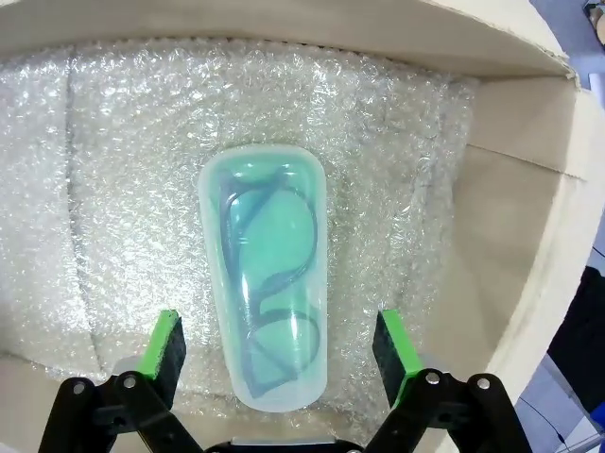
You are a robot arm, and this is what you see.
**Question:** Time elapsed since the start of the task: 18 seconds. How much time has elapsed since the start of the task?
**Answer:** 18 seconds

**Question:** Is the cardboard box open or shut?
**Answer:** The cardboard box is open at the top.

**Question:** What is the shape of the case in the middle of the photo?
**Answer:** The case is elongated with rounded corners and tapers slightly in width from one end to the other.

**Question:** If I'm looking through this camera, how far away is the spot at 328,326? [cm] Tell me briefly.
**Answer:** 20.8 cm or so.

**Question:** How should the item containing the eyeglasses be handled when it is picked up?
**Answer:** It should be gripped gently by its long sides, without squeezing hard, so that the glasses inside are not damaged.

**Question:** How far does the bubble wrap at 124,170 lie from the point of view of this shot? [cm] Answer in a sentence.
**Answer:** The camera is 17.0 cm from the bubble wrap at 124,170.

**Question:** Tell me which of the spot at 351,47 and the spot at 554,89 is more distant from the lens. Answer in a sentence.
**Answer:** The spot at 351,47 sits farther back.

